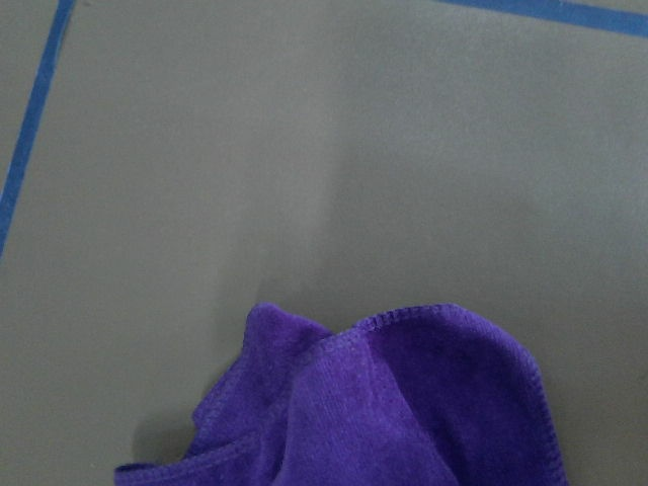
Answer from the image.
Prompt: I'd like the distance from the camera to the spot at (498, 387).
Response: 20.0 centimeters

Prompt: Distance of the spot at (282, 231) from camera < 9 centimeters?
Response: Nope

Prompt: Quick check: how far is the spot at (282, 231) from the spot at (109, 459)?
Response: 13.9 centimeters

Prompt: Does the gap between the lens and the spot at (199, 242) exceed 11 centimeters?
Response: Yep

